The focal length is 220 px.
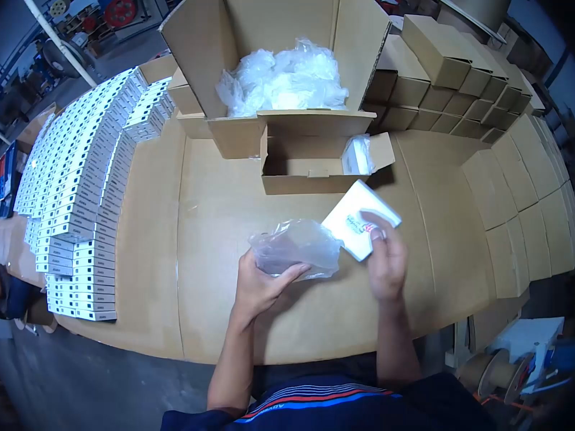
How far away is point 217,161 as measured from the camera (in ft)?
1.803

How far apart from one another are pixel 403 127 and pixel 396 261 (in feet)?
1.523

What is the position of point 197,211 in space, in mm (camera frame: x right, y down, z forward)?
(-216, -10, 506)

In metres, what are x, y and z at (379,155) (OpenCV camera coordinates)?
(0.182, -0.116, 0.398)

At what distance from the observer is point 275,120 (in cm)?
37.4

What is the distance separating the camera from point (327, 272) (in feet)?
1.067

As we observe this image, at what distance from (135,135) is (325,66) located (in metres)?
0.590

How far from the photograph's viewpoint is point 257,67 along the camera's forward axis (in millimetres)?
448

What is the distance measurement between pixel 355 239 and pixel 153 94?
2.167 ft

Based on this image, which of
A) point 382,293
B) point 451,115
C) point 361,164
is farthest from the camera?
point 451,115

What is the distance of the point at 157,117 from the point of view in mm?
526

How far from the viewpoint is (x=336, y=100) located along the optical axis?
444 mm

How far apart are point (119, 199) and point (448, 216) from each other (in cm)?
88.5

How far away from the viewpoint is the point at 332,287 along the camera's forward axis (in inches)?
17.04

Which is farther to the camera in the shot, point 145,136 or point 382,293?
point 145,136

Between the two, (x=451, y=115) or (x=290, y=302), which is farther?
(x=451, y=115)

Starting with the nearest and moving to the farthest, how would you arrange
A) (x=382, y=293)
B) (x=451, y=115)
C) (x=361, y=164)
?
(x=382, y=293), (x=361, y=164), (x=451, y=115)

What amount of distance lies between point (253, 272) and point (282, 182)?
0.674 ft

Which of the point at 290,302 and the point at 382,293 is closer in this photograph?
the point at 382,293

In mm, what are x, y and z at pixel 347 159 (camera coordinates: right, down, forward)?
(135, -124, 472)

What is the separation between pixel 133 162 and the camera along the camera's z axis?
0.536 m

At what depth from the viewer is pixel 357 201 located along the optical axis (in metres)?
0.302

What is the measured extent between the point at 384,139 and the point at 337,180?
0.137 meters
